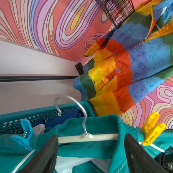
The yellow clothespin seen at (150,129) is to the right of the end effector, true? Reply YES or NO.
YES
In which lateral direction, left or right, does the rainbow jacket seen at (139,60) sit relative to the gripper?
My answer: right.
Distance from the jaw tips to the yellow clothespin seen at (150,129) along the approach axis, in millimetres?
Roughly 30 millimetres ahead of the tips.
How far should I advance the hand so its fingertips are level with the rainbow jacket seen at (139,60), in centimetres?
Roughly 27.1 centimetres ahead of the tips.
